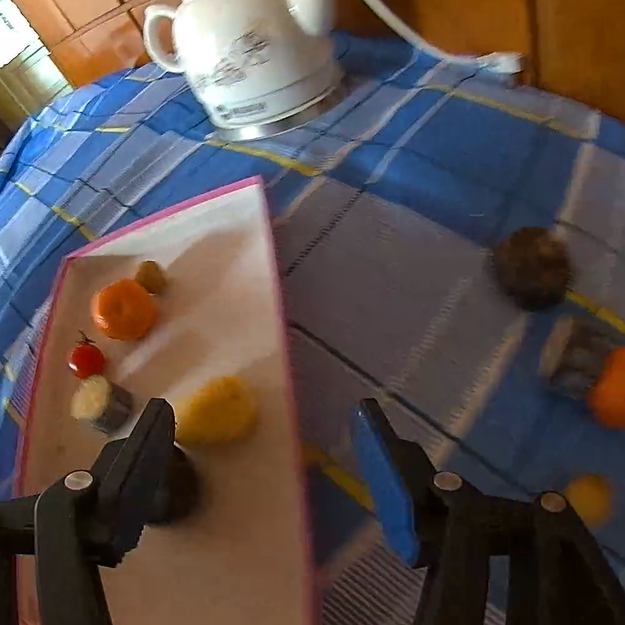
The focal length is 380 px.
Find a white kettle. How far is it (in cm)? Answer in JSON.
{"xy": [251, 34], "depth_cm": 26.0}
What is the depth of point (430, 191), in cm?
23.2
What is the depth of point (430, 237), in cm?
21.6
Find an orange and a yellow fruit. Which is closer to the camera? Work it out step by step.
Orange: pixel (122, 310), depth ≈ 23.4 cm
Yellow fruit: pixel (219, 411), depth ≈ 17.7 cm
Depths: 17.7 < 23.4
Closer: yellow fruit
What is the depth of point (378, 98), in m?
0.316
